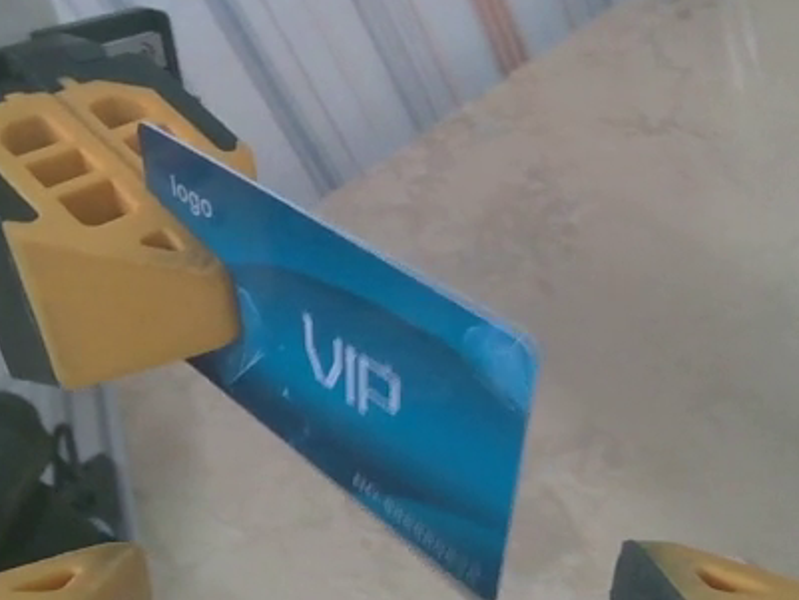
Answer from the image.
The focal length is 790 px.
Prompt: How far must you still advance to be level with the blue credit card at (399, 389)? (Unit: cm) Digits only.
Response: 2.5

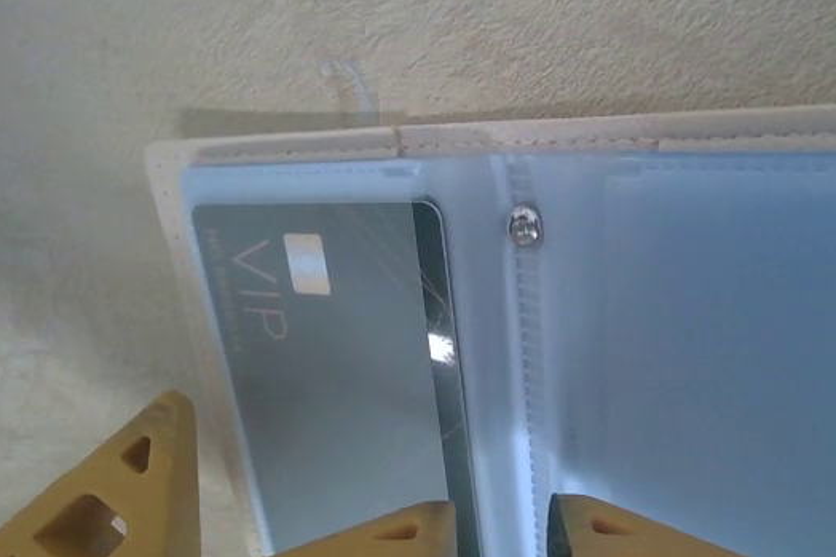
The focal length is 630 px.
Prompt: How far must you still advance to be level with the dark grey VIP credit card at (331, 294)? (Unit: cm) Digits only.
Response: 3.1

